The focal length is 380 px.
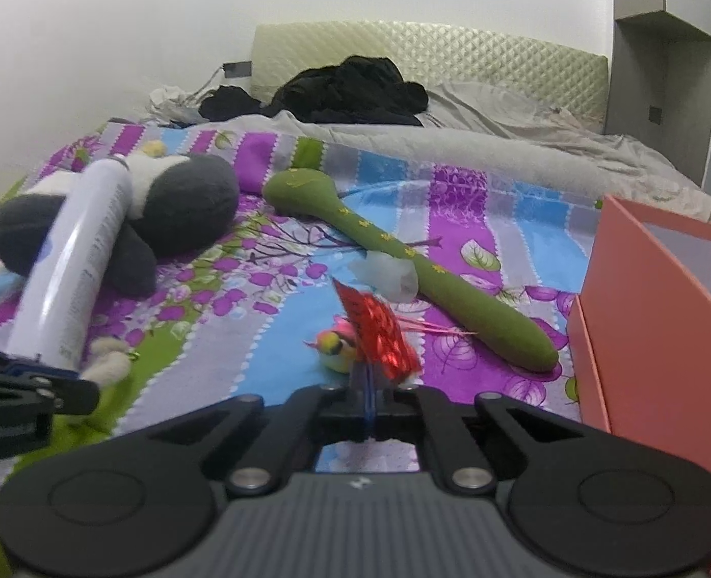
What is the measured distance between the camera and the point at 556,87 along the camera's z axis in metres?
1.472

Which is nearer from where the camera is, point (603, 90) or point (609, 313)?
point (609, 313)

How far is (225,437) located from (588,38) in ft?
7.353

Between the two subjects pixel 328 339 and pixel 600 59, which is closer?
pixel 328 339

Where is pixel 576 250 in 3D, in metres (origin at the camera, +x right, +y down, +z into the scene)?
(0.269, -0.046, 0.406)

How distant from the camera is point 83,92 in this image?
1.106 m

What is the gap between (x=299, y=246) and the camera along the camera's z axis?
40.2 cm

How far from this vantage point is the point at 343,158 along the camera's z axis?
566 mm

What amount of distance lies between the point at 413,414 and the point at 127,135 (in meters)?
0.817

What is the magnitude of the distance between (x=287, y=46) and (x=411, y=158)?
1.574 metres

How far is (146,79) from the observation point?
1.473 metres

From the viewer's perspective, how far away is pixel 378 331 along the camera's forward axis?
168mm

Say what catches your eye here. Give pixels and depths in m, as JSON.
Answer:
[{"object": "red foil packet", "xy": [379, 333], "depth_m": 0.167}, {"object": "small bird toy", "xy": [336, 348], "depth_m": 0.224}, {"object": "pink box", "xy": [662, 320], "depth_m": 0.120}]

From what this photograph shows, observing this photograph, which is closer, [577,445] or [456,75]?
[577,445]

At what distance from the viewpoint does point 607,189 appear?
1.621 ft

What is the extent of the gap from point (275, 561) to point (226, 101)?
1917 millimetres

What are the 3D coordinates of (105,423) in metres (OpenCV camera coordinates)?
(-0.151, 0.082, 0.181)

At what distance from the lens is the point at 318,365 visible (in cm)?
24.3
